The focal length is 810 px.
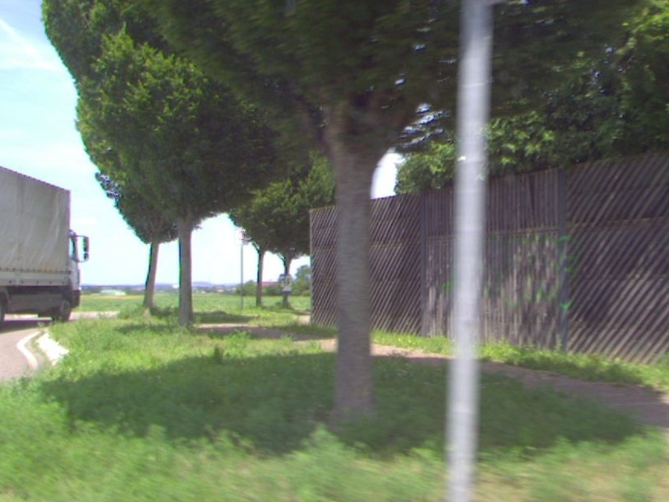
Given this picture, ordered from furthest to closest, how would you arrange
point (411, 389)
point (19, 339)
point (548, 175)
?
point (19, 339)
point (548, 175)
point (411, 389)

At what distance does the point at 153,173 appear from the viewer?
14.8m

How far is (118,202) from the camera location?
22.3 m

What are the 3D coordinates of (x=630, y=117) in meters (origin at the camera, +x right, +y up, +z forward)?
(4.43, 1.92, 11.62)

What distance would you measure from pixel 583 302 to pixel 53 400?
8268 millimetres

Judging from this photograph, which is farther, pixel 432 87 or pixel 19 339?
pixel 19 339

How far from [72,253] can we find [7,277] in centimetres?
522

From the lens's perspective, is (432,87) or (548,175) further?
(548,175)

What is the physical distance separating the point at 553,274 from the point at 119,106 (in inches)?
293

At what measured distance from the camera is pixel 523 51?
18.2 feet

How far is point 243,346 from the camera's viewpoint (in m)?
11.8

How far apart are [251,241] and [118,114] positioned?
18.1 metres

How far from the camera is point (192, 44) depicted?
19.8ft

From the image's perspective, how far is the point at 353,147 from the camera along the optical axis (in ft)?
19.8

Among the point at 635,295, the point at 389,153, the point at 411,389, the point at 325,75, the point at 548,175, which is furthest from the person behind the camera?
the point at 548,175

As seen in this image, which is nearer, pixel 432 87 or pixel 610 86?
pixel 432 87

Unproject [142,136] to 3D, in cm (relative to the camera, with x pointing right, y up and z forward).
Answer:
(-307, 180, 1373)

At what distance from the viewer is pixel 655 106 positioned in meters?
10.8

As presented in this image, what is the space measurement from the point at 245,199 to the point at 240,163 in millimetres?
810

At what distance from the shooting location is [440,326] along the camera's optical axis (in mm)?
15703

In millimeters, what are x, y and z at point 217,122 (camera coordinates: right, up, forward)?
(-1818, 1984, 13361)

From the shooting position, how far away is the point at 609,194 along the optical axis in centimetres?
1187

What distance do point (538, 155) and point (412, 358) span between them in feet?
12.6
